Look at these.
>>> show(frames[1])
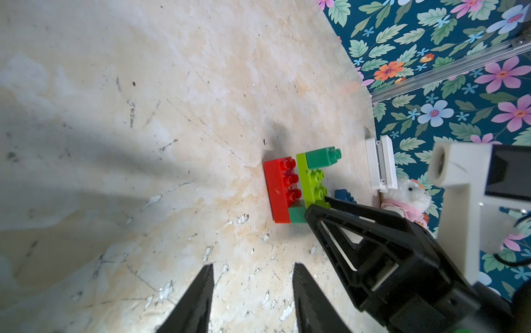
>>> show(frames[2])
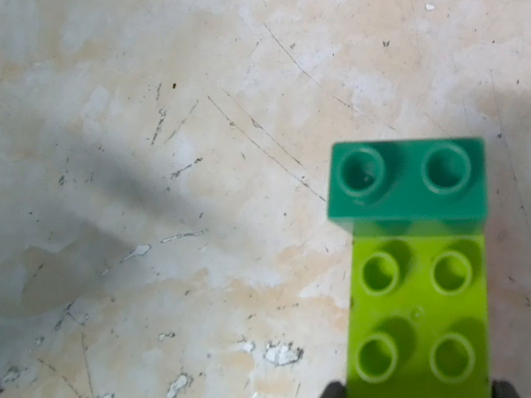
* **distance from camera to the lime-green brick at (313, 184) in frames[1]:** 17.4 centimeters
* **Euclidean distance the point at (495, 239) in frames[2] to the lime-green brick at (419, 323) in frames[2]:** 5.7 centimeters
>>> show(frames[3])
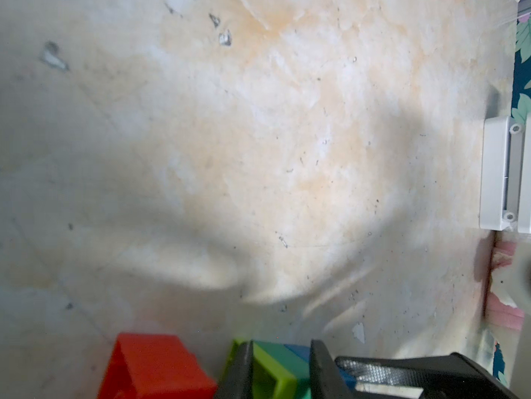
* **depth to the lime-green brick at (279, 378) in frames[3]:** 8.3 centimeters
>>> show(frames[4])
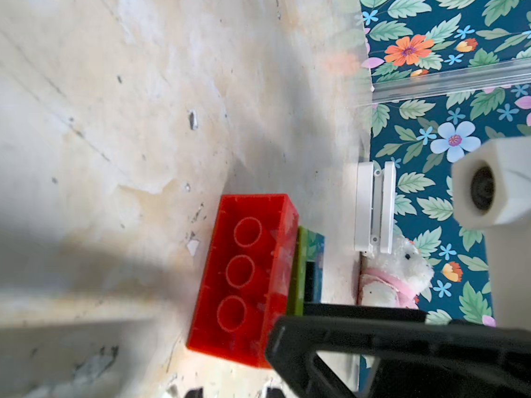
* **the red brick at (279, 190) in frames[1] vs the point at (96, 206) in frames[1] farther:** the red brick at (279, 190) in frames[1]
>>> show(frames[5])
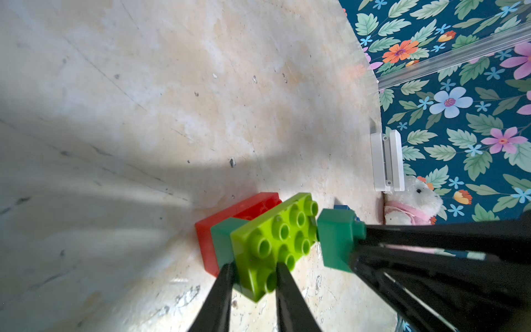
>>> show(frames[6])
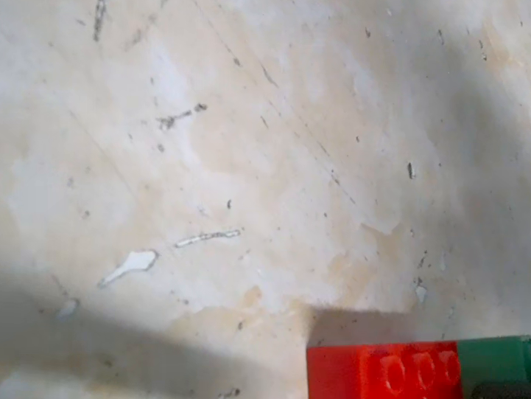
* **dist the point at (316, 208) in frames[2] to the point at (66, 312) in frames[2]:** 11.8 centimeters
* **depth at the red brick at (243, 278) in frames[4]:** 12.5 centimeters
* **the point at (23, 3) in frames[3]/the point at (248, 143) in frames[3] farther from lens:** the point at (248, 143) in frames[3]
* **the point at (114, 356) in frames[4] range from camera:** 8.8 centimeters
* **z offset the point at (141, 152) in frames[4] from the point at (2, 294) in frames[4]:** 3.8 centimeters
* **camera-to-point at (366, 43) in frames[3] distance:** 15.6 centimeters
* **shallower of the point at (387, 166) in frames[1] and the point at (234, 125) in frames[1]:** the point at (234, 125) in frames[1]
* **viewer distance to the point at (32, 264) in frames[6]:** 9.3 centimeters
